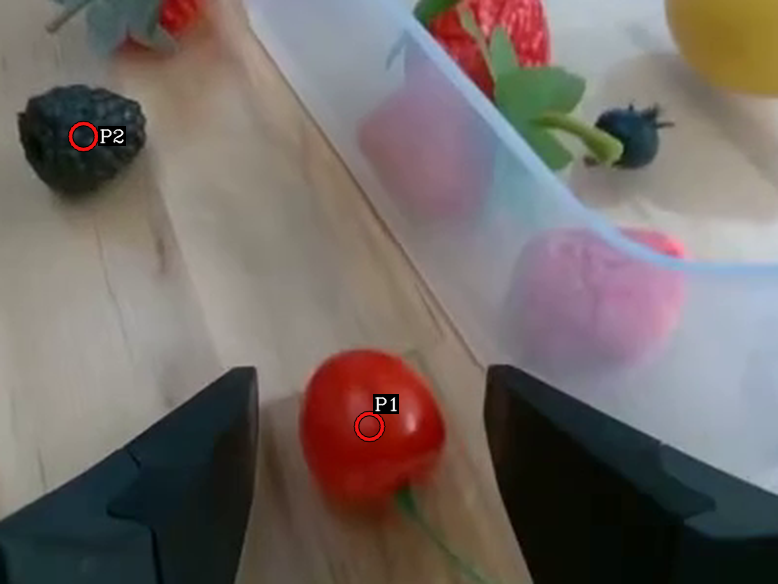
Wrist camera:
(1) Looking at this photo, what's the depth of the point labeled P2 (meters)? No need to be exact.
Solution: Roughly 0.14 metres.
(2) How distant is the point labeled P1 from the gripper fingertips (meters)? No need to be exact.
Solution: Roughly 0.01 metres.
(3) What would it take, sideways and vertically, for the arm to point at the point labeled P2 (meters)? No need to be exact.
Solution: 0.06 metres left and 0.04 metres up.
